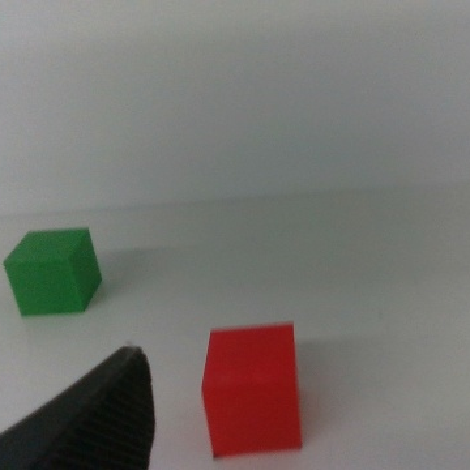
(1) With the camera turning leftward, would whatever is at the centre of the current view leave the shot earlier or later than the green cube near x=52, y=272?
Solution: earlier
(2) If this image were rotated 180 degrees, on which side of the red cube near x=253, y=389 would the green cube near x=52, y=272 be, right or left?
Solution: right
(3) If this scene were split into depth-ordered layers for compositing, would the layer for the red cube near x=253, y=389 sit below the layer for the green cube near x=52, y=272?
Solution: no
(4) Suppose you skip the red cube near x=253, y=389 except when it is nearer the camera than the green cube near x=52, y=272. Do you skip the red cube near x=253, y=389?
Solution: no
